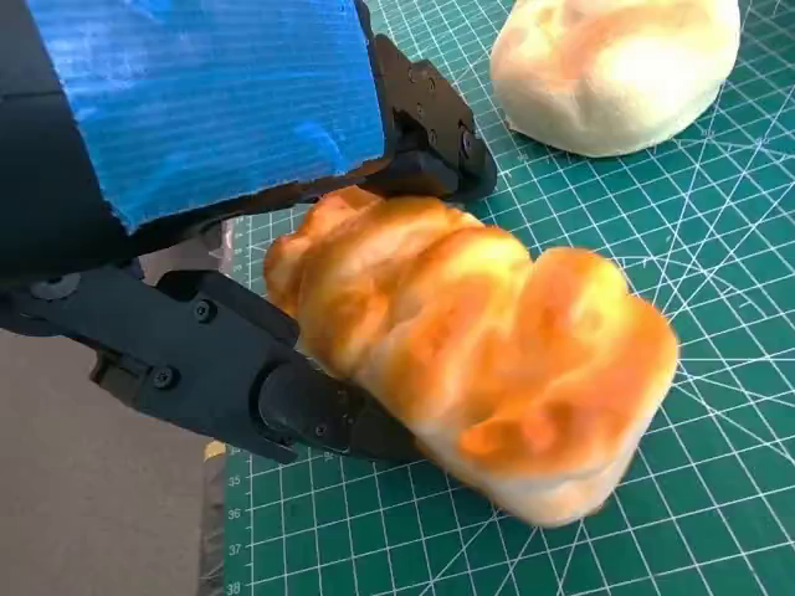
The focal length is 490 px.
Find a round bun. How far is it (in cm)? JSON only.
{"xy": [615, 67], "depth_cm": 14.7}
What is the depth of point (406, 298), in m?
0.110
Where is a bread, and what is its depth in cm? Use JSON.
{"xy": [473, 335], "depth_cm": 10.2}
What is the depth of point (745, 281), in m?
0.133
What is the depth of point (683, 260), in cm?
14.2
